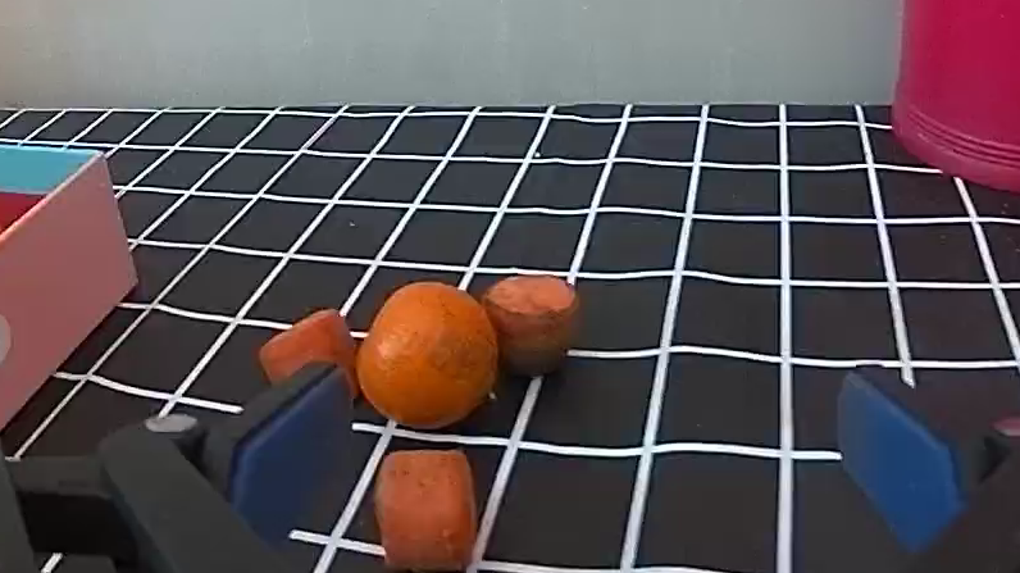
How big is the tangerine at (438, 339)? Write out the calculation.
Actual size ≈ 4.0 cm
Edge pixels: (398, 421), (463, 291)
Apparent size = √((463 - 398)² + (421 - 291)²) = 145 px
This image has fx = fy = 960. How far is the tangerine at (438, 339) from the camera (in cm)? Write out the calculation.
Depth = focal length · actual size / apparent size = 960 · 4.0 / 145 = 26.5 cm
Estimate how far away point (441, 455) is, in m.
0.215
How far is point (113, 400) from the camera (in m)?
0.272
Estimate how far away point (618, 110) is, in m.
0.466
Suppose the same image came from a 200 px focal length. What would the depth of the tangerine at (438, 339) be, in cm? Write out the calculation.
Depth = focal length · actual size / apparent size = 200 · 4.0 / 145 = 5.5 cm
